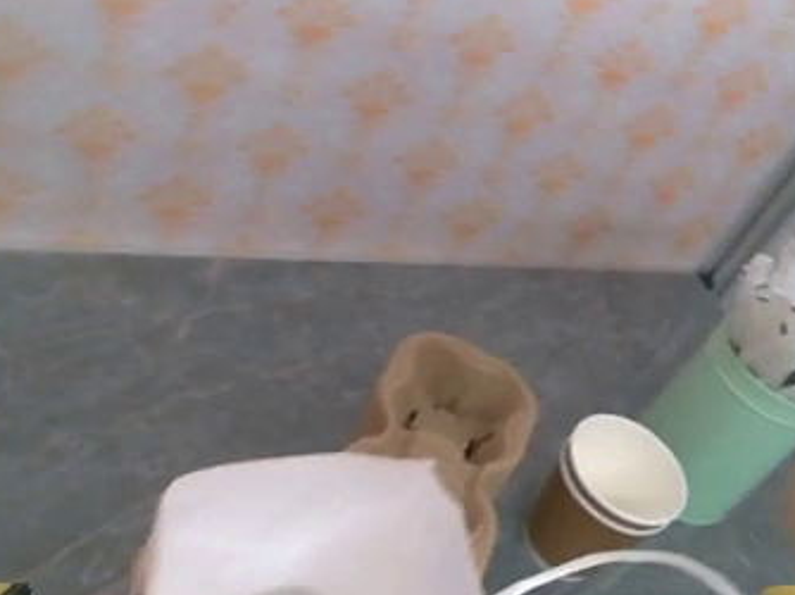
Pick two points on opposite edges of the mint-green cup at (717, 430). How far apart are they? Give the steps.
Actual span: about 10.1 cm
Edges: (666, 385), (768, 475)
Apparent span = sqrt((768 - 666)^2 + (475 - 385)^2) = 136 px
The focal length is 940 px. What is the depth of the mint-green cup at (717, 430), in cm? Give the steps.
Depth = focal length * actual span / apparent span = 940 * 10.1 / 136 = 69.8 cm
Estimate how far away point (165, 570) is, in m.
0.316
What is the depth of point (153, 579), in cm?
31.1
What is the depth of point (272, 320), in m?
0.773
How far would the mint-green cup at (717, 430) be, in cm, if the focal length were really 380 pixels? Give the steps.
Depth = focal length * actual span / apparent span = 380 * 10.1 / 136 = 28.2 cm
